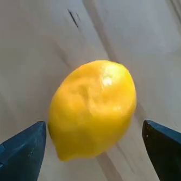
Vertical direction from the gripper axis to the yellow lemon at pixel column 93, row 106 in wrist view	up
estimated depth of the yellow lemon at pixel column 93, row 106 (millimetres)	98
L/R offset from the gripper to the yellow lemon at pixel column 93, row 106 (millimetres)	left 4
